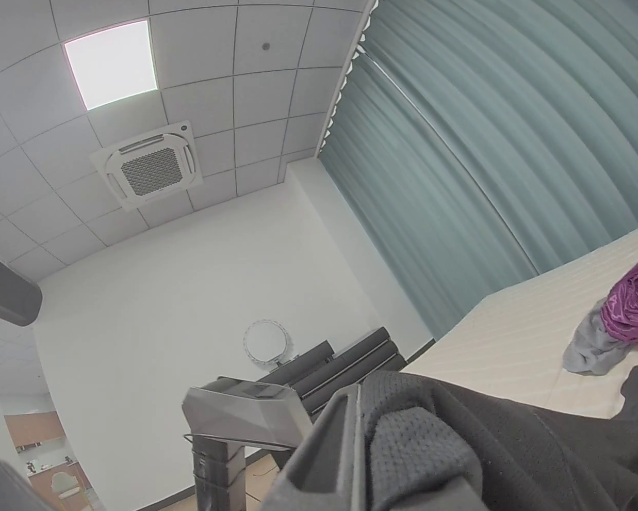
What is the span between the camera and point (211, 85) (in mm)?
1951

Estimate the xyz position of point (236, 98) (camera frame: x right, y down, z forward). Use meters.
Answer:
(-0.783, -1.402, 2.194)

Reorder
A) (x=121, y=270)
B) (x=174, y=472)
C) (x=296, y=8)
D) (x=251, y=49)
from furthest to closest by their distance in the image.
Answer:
(x=121, y=270) > (x=174, y=472) > (x=251, y=49) > (x=296, y=8)

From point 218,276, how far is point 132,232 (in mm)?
1242

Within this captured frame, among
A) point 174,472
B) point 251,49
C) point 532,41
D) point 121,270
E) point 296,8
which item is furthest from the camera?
point 121,270

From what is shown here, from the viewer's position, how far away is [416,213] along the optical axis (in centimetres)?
242.4

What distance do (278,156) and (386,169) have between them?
1420 millimetres

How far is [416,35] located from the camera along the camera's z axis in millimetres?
1594

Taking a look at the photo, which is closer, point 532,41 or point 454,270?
point 532,41

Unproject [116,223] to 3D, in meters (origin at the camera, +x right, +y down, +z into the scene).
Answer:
(-2.338, -0.354, 2.718)

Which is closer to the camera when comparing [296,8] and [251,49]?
[296,8]

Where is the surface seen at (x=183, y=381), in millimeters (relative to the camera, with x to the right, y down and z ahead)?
(-1491, 1336, 2619)

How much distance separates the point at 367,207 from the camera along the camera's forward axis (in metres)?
3.08

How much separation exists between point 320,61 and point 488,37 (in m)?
1.54

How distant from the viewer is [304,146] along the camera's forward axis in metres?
3.31

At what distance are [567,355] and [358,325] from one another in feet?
9.07

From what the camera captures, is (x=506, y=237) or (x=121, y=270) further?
(x=121, y=270)

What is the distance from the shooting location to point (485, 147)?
155.4cm

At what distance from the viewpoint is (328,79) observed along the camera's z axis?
97.13 inches

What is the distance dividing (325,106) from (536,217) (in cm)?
245.4

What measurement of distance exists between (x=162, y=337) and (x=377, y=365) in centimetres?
237.5

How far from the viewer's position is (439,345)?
1.37m

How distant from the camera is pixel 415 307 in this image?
3.00 metres
